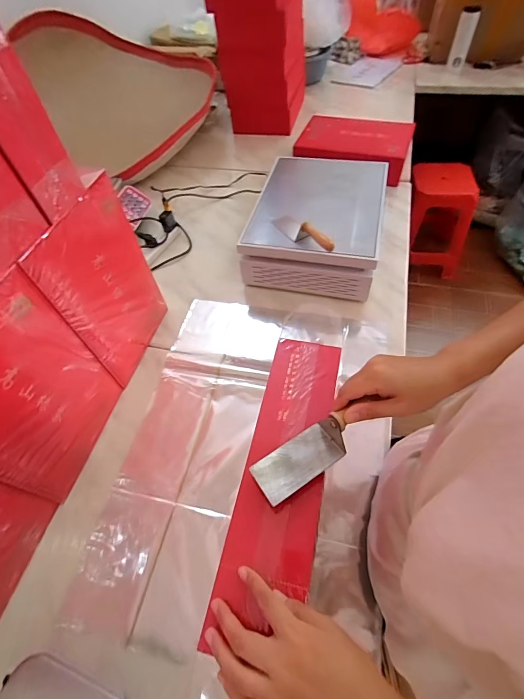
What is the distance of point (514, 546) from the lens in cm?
23.6

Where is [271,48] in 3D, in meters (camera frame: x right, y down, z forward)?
(0.032, -1.021, 1.172)

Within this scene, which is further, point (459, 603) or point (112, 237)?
point (112, 237)

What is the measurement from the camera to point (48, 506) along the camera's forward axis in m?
0.595

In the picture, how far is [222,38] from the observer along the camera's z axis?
44.42 inches

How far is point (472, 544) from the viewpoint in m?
0.267

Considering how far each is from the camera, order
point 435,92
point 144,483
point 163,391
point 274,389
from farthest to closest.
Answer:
point 435,92 → point 163,391 → point 144,483 → point 274,389

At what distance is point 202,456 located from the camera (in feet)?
2.166

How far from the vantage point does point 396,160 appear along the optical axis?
1099 mm

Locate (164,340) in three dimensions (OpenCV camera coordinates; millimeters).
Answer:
(-234, -22, 830)

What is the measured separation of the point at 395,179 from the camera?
1.112 metres

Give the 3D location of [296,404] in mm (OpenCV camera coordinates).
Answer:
(44, 71, 444)

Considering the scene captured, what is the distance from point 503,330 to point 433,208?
5.138 ft

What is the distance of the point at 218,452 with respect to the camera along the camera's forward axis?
658 mm

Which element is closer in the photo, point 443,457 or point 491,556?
point 491,556

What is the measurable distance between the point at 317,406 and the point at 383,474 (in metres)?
0.145

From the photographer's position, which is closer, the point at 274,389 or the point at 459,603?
the point at 459,603

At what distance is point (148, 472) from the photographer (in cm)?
65.8

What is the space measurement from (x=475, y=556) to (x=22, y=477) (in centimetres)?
58.0

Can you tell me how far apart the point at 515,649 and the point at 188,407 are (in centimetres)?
59.8

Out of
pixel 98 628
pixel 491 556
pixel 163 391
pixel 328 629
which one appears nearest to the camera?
pixel 491 556

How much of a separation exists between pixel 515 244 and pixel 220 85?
1650 mm

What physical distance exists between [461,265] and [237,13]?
4.921ft
